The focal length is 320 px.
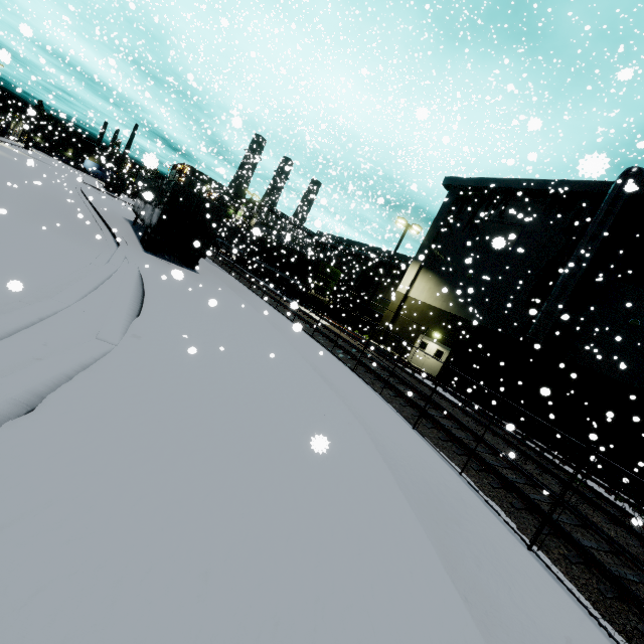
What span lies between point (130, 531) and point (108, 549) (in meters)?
0.21

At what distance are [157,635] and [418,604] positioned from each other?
244cm

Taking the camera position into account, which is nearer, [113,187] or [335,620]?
[335,620]

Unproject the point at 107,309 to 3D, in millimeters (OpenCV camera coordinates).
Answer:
(-4391, -257, 6582)

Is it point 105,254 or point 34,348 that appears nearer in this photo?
point 34,348

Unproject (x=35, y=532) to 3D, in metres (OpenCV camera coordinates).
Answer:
(-1.97, 1.45, 2.21)

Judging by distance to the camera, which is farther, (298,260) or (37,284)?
(298,260)

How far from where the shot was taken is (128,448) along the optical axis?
3.33m

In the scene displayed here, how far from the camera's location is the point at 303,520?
139 inches

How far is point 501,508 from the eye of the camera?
22.6 feet

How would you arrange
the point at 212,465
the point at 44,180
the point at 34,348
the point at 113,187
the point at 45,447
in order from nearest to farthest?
the point at 45,447 < the point at 212,465 < the point at 34,348 < the point at 44,180 < the point at 113,187

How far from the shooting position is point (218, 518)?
302 centimetres

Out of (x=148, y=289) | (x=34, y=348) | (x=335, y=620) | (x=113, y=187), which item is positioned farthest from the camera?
(x=113, y=187)

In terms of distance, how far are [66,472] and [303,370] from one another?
6556 millimetres

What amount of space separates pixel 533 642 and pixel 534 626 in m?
0.26

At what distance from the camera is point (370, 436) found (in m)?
7.53

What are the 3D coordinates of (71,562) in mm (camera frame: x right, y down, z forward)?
(-1668, 1608, 2148)

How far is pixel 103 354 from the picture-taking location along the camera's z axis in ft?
15.7

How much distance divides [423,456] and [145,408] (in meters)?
6.25

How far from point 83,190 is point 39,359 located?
127ft

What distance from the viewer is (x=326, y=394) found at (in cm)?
801

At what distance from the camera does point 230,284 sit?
21.3 meters

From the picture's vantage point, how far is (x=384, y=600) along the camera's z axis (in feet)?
9.96
